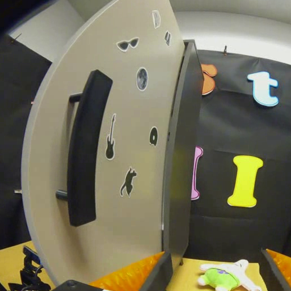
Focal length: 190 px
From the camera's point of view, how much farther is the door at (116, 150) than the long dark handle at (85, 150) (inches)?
3.8 in

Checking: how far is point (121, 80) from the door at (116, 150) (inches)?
4.0 in

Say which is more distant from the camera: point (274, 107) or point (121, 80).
point (274, 107)

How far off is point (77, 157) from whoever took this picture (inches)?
5.0 in

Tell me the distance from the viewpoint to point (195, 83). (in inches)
22.3 in

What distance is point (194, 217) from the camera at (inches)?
33.7 in

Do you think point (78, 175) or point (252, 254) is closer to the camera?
point (78, 175)

